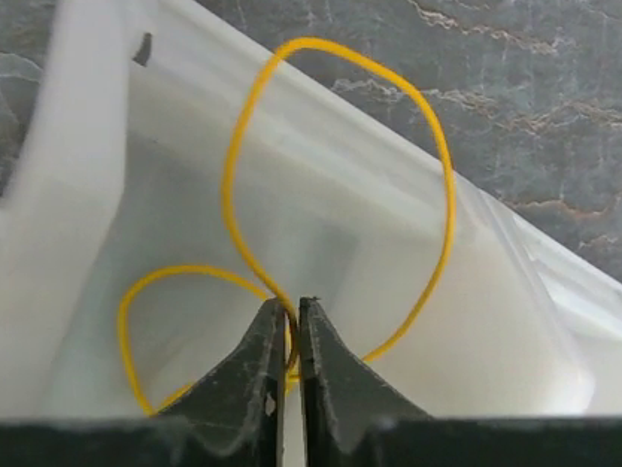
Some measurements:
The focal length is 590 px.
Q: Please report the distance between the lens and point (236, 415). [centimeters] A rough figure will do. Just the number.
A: 8
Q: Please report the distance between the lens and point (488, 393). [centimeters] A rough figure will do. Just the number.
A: 14
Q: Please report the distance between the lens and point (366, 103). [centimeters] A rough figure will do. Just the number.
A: 18
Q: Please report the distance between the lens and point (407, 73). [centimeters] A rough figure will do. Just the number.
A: 19
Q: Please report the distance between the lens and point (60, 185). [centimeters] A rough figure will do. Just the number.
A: 8
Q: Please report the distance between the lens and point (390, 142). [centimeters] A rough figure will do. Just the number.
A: 15
